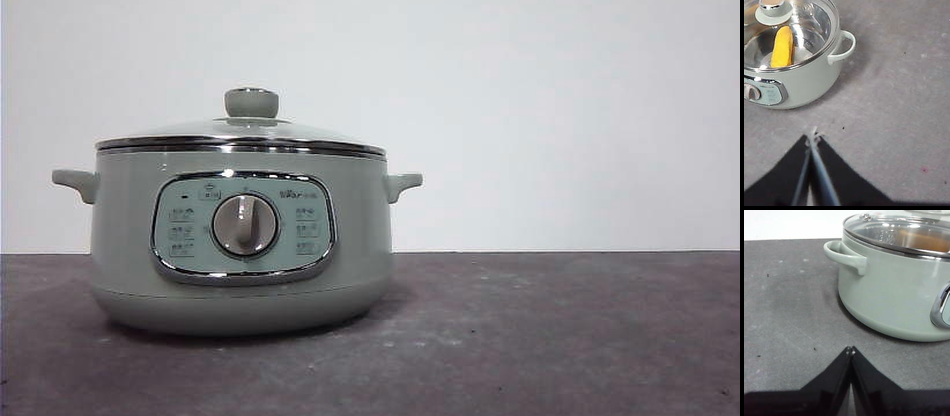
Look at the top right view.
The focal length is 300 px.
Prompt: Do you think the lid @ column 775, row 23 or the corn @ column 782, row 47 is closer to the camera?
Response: The nearer one is the lid.

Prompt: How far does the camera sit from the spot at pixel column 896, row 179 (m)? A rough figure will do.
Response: About 0.54 metres.

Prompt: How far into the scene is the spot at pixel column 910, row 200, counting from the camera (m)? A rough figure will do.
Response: Around 0.52 metres.

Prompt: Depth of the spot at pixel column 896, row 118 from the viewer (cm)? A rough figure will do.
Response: Roughly 60 centimetres from the viewpoint.

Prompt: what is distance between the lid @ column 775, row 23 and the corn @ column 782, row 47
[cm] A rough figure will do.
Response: About 9 centimetres.

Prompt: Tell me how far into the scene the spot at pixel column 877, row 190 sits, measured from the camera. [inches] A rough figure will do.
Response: It's about 3 inches away.

